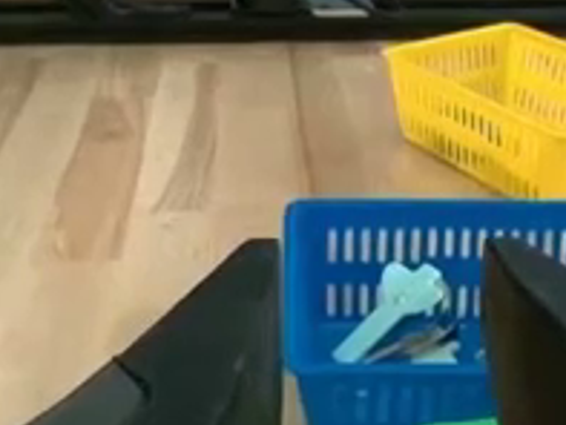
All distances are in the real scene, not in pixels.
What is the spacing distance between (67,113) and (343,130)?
0.184 m

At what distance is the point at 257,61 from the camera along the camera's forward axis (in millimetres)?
707

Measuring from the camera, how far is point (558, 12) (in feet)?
2.558

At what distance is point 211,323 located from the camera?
0.282 feet

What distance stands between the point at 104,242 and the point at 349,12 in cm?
36.9

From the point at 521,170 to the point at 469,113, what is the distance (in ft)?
0.160

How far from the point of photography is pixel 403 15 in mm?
763

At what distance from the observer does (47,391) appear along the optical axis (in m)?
0.379

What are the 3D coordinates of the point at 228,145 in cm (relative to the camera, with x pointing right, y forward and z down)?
(-3.3, 58.1, -4.3)

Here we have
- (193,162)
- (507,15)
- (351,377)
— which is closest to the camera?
(351,377)

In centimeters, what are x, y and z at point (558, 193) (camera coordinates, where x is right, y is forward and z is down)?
(14.8, 50.0, -1.1)

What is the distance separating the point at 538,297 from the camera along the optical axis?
0.094m

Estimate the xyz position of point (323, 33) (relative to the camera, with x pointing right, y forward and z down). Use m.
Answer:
(0.033, 0.752, -0.146)

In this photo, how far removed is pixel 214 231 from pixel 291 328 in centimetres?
16.0

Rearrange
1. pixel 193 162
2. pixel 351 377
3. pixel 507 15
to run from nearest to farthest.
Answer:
1. pixel 351 377
2. pixel 193 162
3. pixel 507 15

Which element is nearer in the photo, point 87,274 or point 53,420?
point 53,420

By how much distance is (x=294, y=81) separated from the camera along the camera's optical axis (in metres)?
0.672

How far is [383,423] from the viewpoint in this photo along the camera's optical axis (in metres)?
0.316

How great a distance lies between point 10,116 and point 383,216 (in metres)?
0.323

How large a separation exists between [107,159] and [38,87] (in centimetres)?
13.4

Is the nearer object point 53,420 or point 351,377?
point 53,420

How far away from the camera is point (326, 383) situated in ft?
1.005

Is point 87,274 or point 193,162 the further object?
point 193,162
